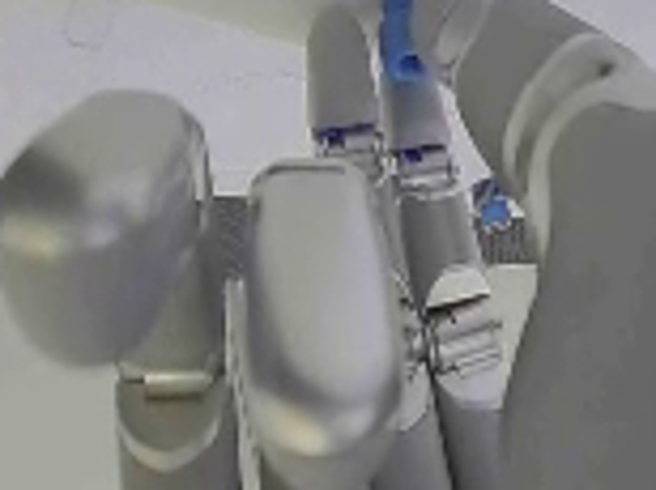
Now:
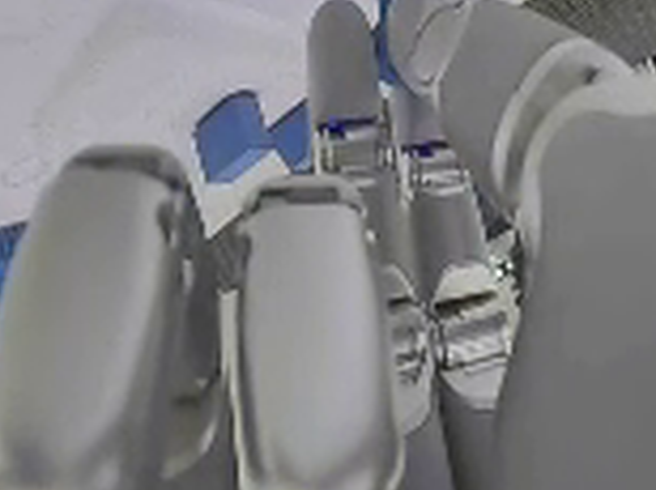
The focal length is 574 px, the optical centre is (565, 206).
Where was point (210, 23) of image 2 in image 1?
out of view
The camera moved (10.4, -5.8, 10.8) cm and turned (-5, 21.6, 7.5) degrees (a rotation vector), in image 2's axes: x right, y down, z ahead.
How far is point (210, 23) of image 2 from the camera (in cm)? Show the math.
In image 1: out of view, so can't triangulate
Estimated depth ≈ 13.3 cm
